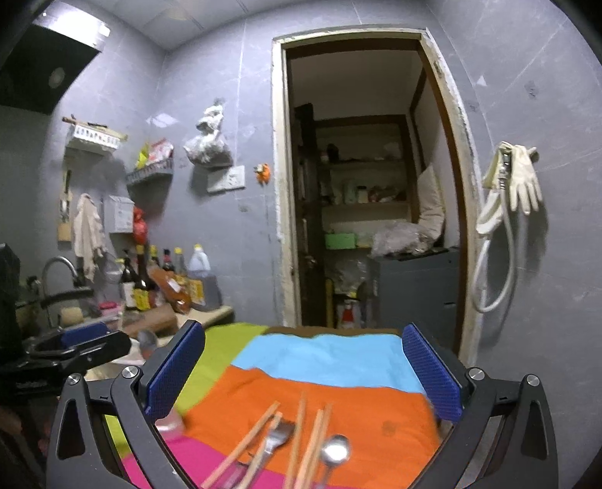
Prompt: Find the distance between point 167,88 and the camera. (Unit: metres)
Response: Point 167,88 sits about 0.976 m away.

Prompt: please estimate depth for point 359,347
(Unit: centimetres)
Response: Looks like 44.9 cm.

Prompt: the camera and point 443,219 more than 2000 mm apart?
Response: No.

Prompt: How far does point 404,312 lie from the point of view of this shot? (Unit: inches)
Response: About 42.6 in from the camera.

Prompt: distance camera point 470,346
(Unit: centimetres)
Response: About 68.5 cm.

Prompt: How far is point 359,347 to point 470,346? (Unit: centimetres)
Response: ~61.8 cm

